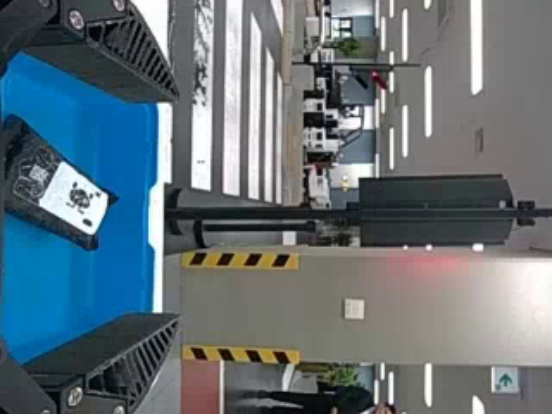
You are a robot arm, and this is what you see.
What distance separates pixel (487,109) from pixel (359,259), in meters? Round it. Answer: Estimated: 2.80 m.
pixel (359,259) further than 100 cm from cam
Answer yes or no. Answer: yes
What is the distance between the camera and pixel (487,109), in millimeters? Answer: I'd say 3977 mm.
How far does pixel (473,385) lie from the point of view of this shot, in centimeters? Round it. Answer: The depth is 401 cm.
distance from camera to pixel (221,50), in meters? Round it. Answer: Its depth is about 3.38 m.
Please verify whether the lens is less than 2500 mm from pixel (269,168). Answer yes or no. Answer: no
